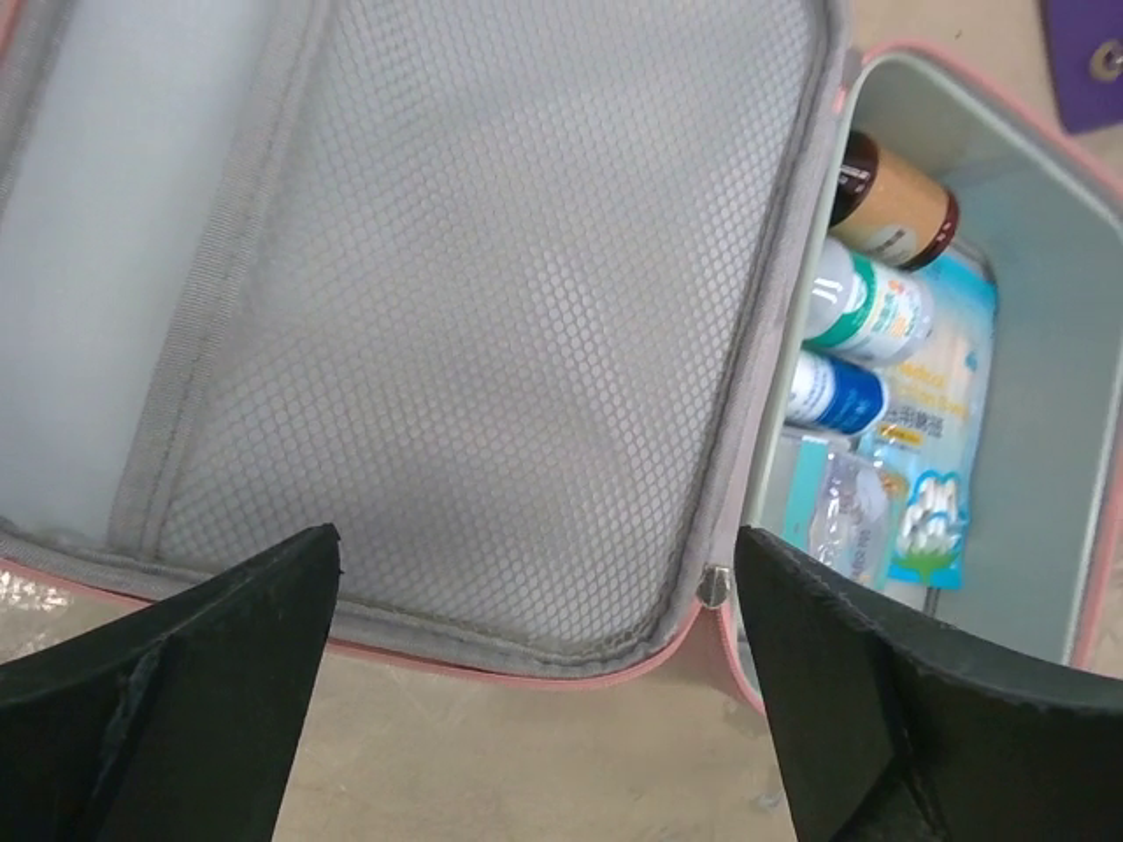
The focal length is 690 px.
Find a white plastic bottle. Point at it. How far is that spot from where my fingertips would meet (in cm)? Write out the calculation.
Where the fingertips would meet: at (534, 539), depth ≈ 14.8 cm
White plastic bottle: at (871, 311), depth ≈ 28.6 cm
Ahead = object depth − fingertip depth = 28.6 − 14.8 = 13.8 cm
Right of the fingertips ≈ 13.4 cm
Down from the fingertips ≈ -7.3 cm
Distance = √(ahead² + right² + down²) = √(13.8² + 13.4² + (-7.3)²) = 20.6 cm
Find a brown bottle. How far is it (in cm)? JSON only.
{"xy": [890, 211], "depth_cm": 29.4}
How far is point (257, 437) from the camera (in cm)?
18.0
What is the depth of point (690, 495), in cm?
21.5
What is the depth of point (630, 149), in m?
0.21
